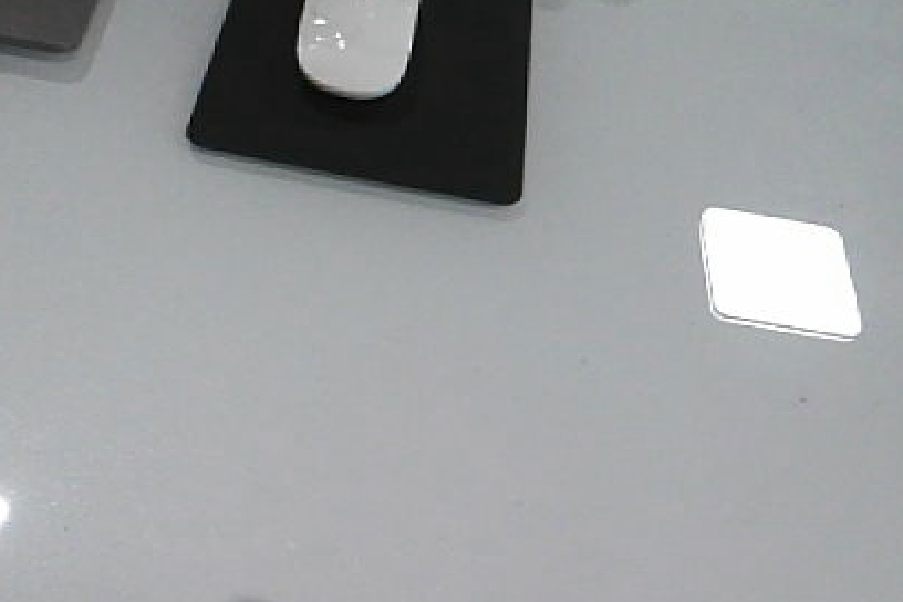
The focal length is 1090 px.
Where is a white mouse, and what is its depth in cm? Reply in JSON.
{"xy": [357, 12], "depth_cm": 56.5}
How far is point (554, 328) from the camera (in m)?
0.484
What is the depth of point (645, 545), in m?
0.423
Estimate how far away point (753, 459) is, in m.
0.456
